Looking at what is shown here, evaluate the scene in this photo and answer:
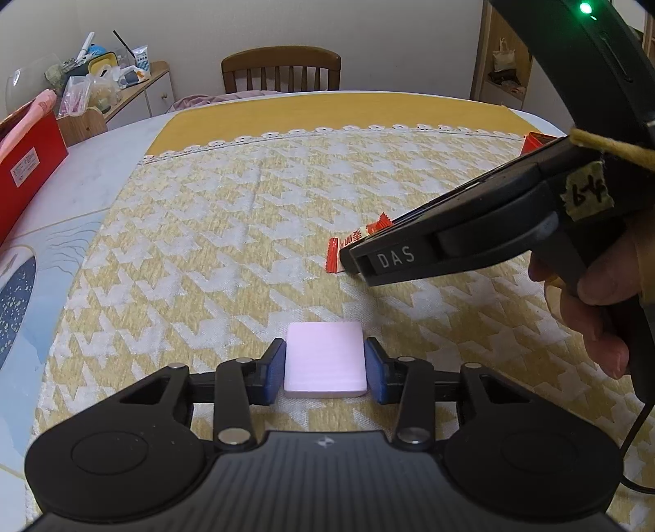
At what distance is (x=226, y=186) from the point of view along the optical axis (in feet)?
0.93

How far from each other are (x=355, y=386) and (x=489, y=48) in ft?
10.94

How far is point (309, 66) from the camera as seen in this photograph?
34.67 inches

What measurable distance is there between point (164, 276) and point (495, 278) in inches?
9.80

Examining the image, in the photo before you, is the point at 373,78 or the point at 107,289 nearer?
the point at 107,289

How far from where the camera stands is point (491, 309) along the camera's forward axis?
0.19 metres

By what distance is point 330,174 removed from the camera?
294 mm

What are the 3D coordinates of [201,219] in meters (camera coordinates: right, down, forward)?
(-0.108, -0.047, 0.250)

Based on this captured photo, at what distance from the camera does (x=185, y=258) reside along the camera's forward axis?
22.0 centimetres

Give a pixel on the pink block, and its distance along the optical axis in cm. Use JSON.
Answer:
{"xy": [324, 370], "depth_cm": 14.4}

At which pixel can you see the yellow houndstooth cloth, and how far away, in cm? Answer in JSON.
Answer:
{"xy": [229, 229], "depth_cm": 24.1}

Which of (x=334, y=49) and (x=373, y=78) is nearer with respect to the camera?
(x=334, y=49)

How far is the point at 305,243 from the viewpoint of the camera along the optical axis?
0.751ft

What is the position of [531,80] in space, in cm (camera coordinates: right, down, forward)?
(171.3, -160.7, 172.4)

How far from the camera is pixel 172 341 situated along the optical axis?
0.17 meters

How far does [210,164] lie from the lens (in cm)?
31.7

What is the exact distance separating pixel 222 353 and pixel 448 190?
0.819 feet

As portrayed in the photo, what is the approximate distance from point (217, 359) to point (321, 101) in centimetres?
44.0

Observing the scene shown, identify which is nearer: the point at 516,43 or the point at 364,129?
the point at 364,129
